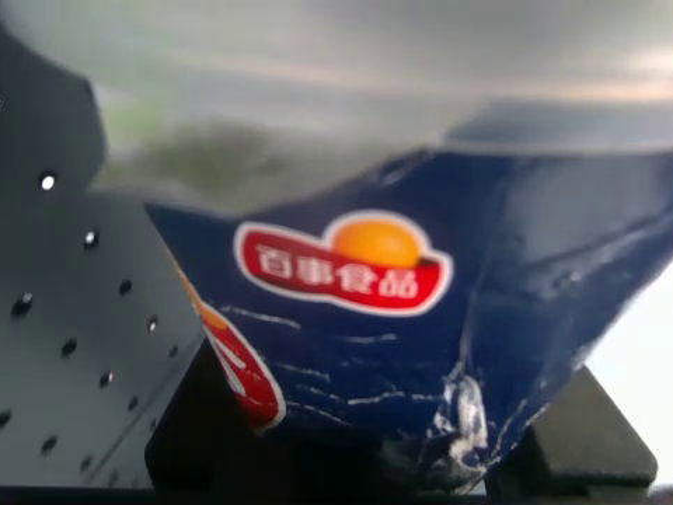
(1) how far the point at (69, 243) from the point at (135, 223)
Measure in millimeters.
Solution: 23 millimetres
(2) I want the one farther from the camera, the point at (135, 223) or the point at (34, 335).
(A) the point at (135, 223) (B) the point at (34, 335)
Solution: A
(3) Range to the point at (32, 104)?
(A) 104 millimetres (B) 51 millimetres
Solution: A
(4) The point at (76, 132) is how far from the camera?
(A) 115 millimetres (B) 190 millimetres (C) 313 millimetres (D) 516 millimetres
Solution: A
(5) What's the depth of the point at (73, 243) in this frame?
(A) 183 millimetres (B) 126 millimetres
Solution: B
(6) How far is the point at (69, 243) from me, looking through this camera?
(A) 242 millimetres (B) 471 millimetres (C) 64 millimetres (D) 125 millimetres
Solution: D
